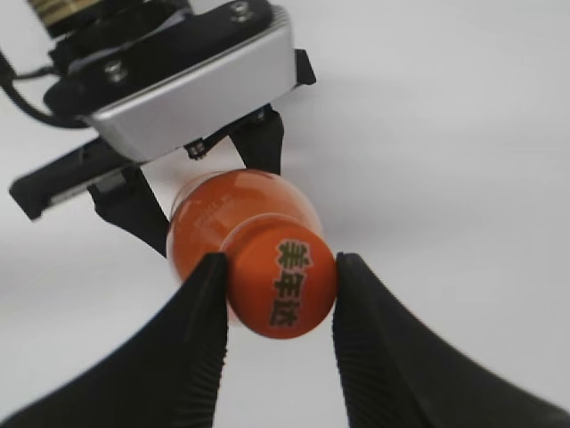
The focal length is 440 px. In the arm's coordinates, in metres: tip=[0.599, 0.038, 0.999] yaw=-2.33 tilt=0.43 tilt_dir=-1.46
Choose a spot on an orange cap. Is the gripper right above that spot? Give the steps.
Orange cap: pixel (282, 279)
Spot straight below the gripper: (282, 289)
Error right in the image ≈ -0.003 m
Error up in the image ≈ 0.006 m
Image right, in the arm's axes = (cos(yaw), sin(yaw)) = (cos(-2.33), sin(-2.33)) = (-0.688, -0.725)
Image up, in the arm's axes = (-sin(yaw), cos(yaw)) = (0.725, -0.688)
Move = error right × image right + error up × image up = -0.003 × (-0.688, -0.725) + 0.006 × (0.725, -0.688) = (0.006, -0.002) m
Goal = tip + move = (0.599, 0.038) + (0.006, -0.002) = (0.605, 0.036) m
Length of the move = √(0.006² + (-0.002)²) = 0.006 m
Lined up (within 0.02 m)? 0.006 < 0.02, so yes
